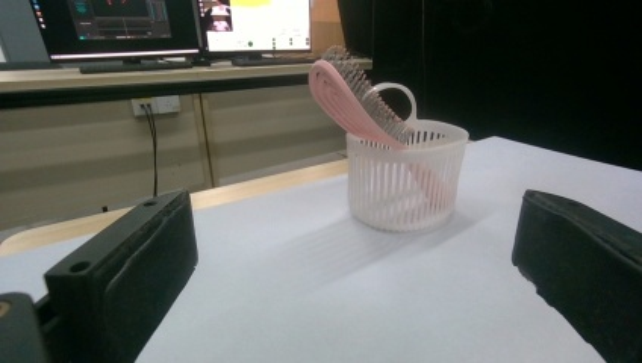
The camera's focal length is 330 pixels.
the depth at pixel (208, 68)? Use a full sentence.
The estimated depth of pixel (208, 68) from the camera is 1.49 meters.
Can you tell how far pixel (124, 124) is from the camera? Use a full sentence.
Pixel (124, 124) has a depth from the camera of 1.25 meters.
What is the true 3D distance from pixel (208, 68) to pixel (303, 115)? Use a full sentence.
In the real scene, pixel (208, 68) and pixel (303, 115) are separated by 0.50 meters, point to point.
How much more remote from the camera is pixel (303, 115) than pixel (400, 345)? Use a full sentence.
From the viewpoint, pixel (303, 115) is farther than pixel (400, 345) by approximately 1.49 meters.
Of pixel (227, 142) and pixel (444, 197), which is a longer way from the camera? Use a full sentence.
Of pixel (227, 142) and pixel (444, 197), the more distant from the viewpoint is pixel (227, 142).
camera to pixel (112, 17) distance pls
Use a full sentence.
The depth at pixel (112, 17) is 1.40 meters.
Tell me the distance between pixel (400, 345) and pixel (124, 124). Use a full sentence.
From pixel (400, 345) to pixel (124, 124) it is 1.35 meters.
